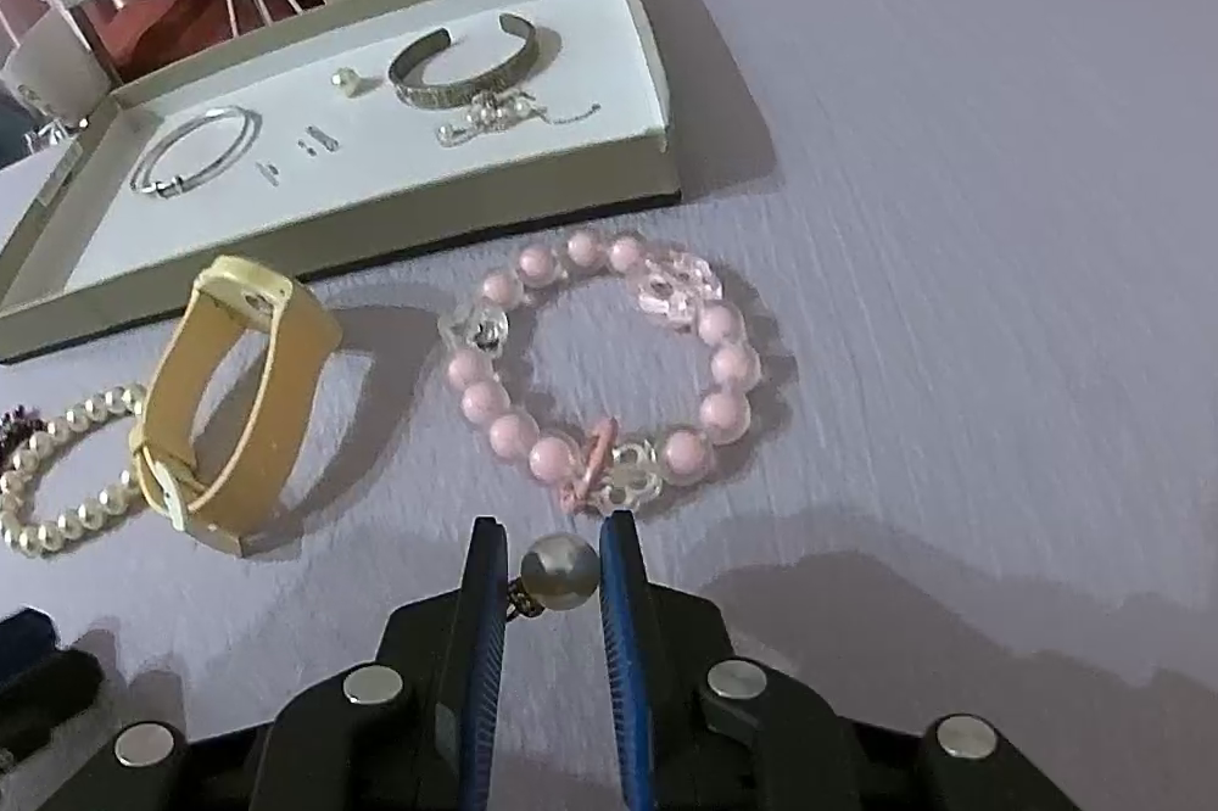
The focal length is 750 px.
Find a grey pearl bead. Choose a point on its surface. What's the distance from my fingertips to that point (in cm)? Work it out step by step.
Where the fingertips would meet: pixel (560, 558), depth ≈ 12.9 cm
Grey pearl bead: pixel (558, 568), depth ≈ 12.0 cm
Ahead = object depth - fingertip depth = 12.0 - 12.9 = -0.9 cm
Right of the fingertips ≈ 0.0 cm
Down from the fingertips ≈ -0.1 cm
Total distance = √(ahead² + right² + down²) = √((-0.9)² + 0.0² + (-0.1)²) = 0.9 cm
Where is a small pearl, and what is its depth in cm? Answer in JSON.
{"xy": [484, 402], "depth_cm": 18.3}
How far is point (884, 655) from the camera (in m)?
0.131
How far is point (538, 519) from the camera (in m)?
0.170
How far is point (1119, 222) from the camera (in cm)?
18.2
